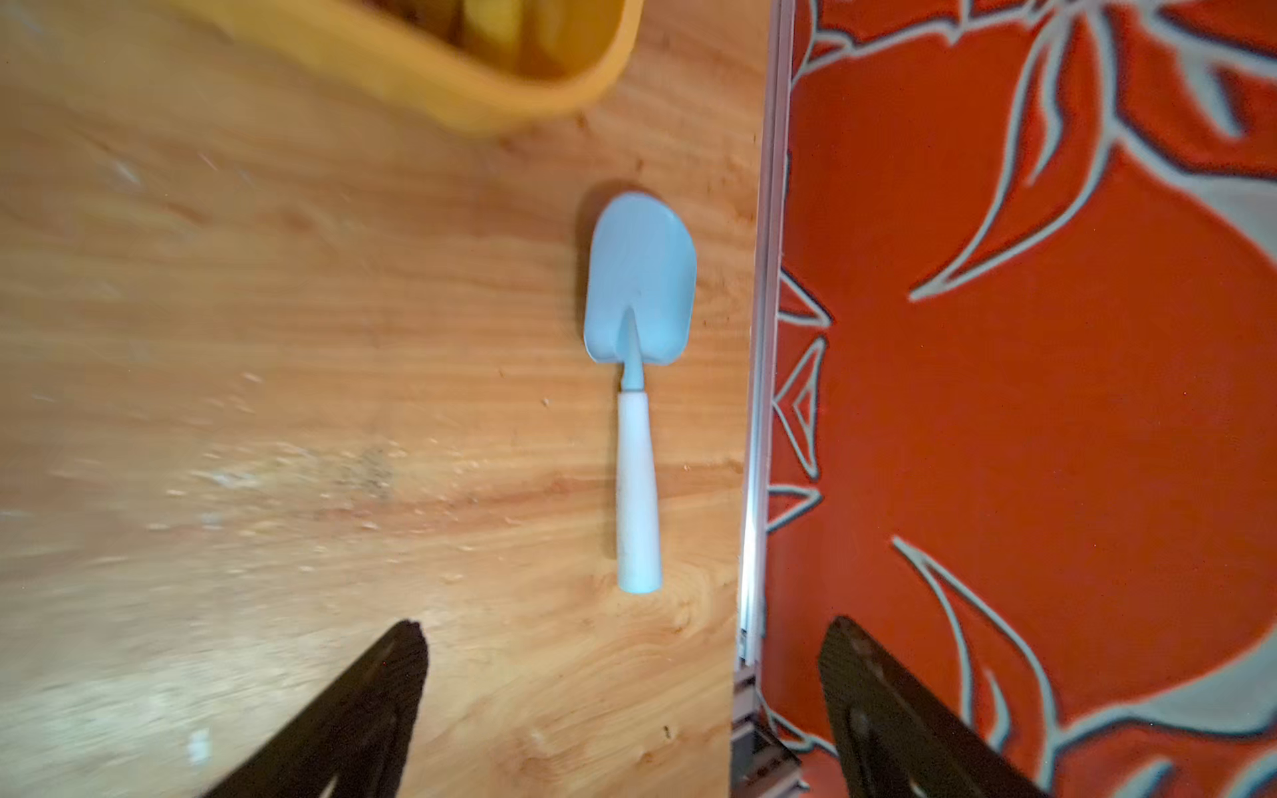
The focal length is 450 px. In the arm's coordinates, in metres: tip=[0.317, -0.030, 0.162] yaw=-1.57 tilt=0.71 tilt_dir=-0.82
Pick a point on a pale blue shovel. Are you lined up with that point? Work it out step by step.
Pale blue shovel: pixel (636, 484)
Going straight down, the gripper lands at: (471, 499)
Gap right in the picture ~ 0.085 m
Gap up in the picture ~ 0.002 m
Picture right, in the arm's axes = (cos(yaw), sin(yaw)) = (cos(-1.57), sin(-1.57)) = (0.001, -1.000)
Picture up, in the arm's axes = (-sin(yaw), cos(yaw)) = (1.000, 0.001)
Move = gap right * picture right + gap up * picture up = 0.085 * (0.001, -1.000) + 0.002 * (1.000, 0.001) = (0.002, -0.085) m
New position = tip + move = (0.317, -0.030) + (0.002, -0.085) = (0.319, -0.115) m
Distance to move = sqrt(0.002**2 + (-0.085)**2) = 0.085 m
Lined up (within 0.02 m)? 0.085 >= 0.02, so no
